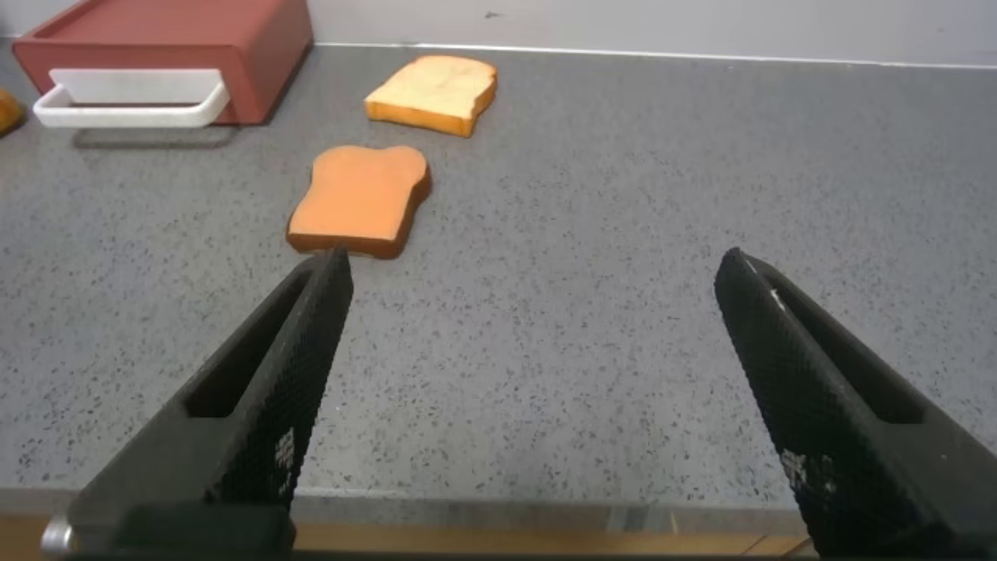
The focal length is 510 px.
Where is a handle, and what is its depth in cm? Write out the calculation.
Position in the image: (140, 86)
Endpoints: (41, 98), (229, 98)
Span in pixels = 229 - 41 = 188 px
True span ≈ 15.6 cm
Depth = focal length * true span / span in pixels = 510 * 15.6 / 188 = 42.3 cm
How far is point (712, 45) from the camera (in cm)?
62.6
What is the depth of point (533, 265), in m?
0.36
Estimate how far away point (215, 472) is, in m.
0.07
